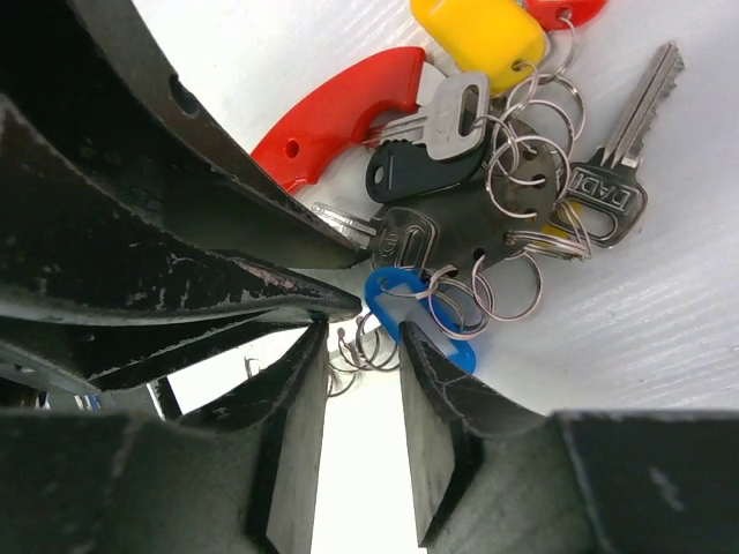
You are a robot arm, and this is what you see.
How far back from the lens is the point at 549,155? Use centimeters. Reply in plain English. In camera coordinates, the point at 549,155 has a depth of 12.0 centimeters.
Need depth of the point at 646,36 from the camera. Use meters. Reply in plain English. In camera coordinates, the point at 646,36 has a depth of 0.114 meters.
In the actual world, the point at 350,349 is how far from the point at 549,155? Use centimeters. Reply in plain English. The actual distance between the point at 350,349 and the point at 549,155 is close to 9.8 centimeters.
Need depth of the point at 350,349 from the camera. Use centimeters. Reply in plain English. From where the picture was taken, the point at 350,349 is about 17.3 centimeters away.
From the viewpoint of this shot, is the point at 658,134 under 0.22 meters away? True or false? True.
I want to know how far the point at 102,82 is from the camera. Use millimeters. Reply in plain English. The depth of the point at 102,82 is 72 millimeters.
